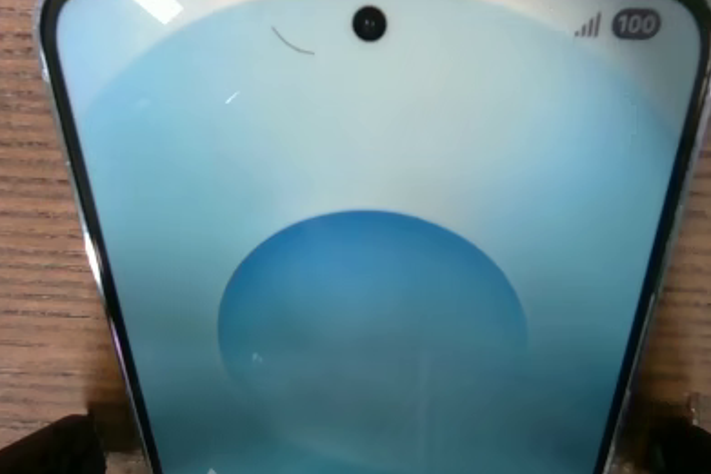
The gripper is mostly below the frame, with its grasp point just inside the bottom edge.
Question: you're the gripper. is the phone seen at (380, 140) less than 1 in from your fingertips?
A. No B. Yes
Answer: A

